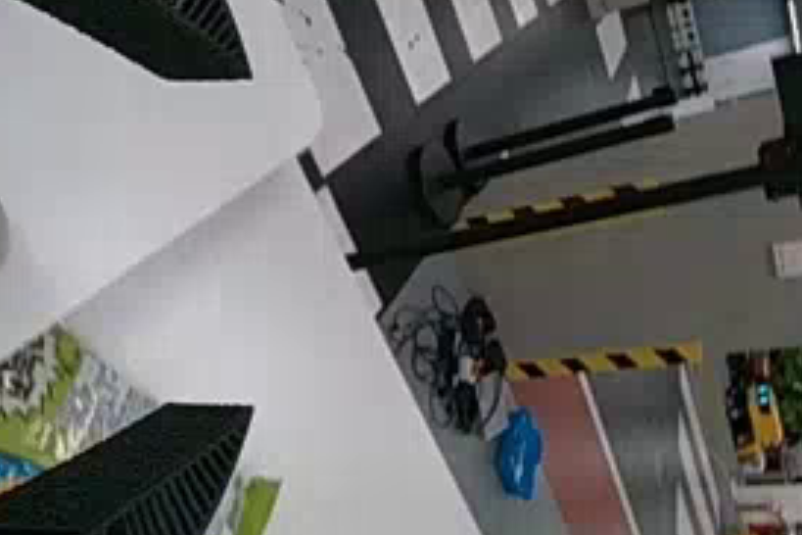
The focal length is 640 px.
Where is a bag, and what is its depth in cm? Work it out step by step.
Position in the image: (521, 442)
Edge pixels: (519, 410), (519, 498)
Apparent size = 498 - 410 = 88 px
Real size ≈ 33.2 cm
Distance = focal length · real size / apparent size = 640 · 33.2 / 88 = 241.5 cm
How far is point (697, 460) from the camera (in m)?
7.14
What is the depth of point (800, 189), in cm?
126.5
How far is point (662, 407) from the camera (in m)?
5.81
